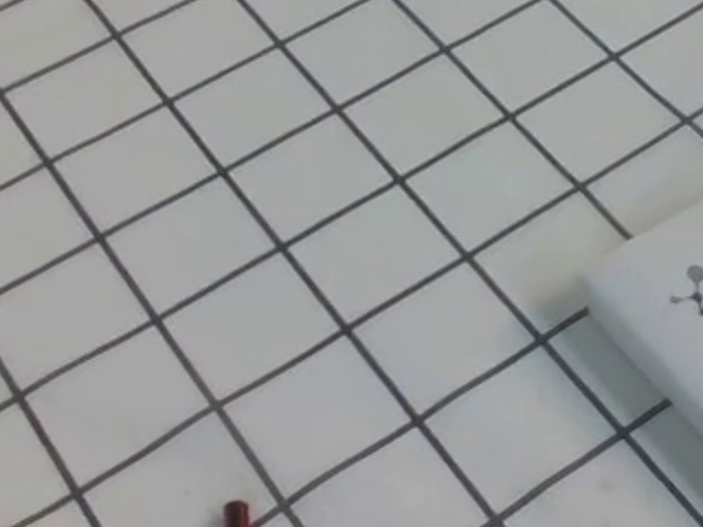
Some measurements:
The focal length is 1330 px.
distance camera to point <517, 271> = 43 centimetres
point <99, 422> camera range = 41 centimetres
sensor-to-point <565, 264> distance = 43 centimetres
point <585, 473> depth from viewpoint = 39 centimetres
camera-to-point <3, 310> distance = 44 centimetres
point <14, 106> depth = 49 centimetres
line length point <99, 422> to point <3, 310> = 6 centimetres
